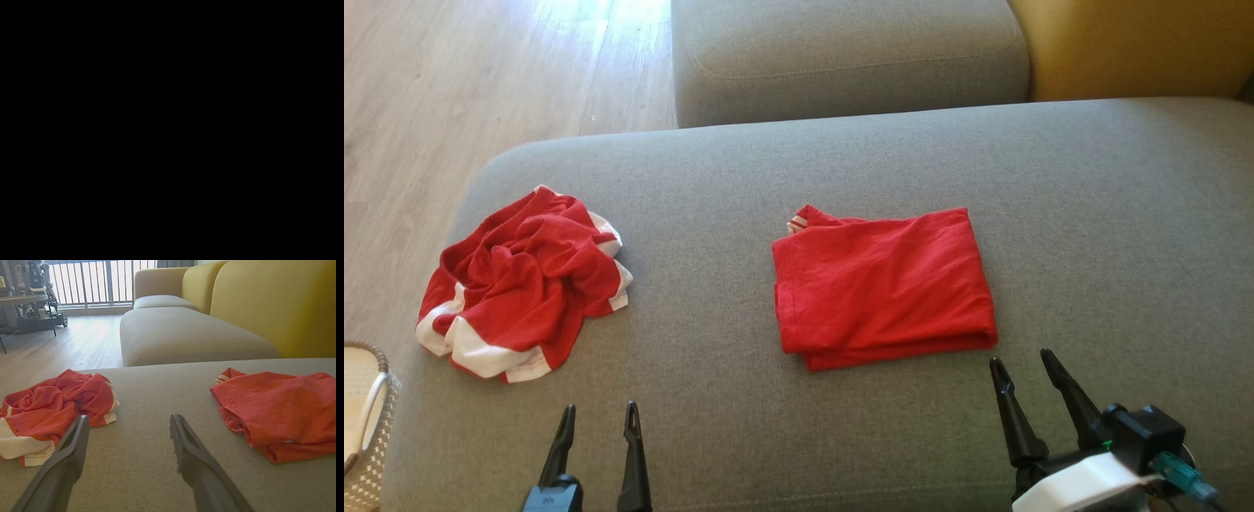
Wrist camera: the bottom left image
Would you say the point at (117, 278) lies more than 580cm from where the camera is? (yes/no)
No.
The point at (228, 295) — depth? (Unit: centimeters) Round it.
Roughly 145cm.
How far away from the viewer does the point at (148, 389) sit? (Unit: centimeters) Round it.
Roughly 40cm.
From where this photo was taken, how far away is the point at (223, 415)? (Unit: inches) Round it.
Roughly 13in.
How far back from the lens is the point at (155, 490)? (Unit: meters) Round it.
Roughly 0.22m.
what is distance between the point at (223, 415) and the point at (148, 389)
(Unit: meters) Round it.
Roughly 0.15m.
